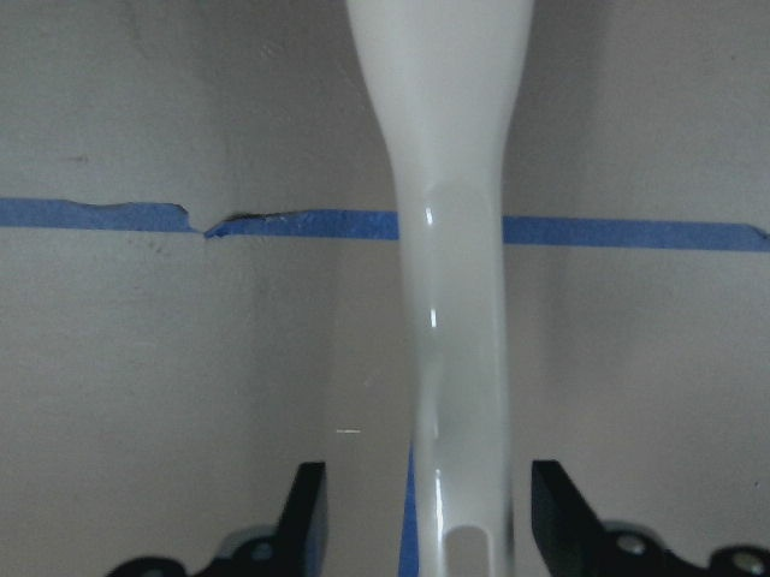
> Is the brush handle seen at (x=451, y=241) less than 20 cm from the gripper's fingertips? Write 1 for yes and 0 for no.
1
